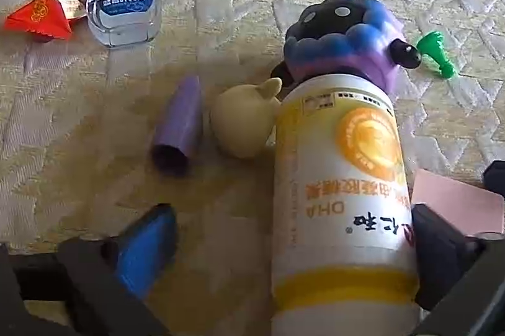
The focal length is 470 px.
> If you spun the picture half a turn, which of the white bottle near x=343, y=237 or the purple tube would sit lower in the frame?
the purple tube
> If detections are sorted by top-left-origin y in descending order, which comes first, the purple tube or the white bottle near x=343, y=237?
the white bottle
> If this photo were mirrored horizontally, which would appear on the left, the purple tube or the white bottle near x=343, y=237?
the white bottle
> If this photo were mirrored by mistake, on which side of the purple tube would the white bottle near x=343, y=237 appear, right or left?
left
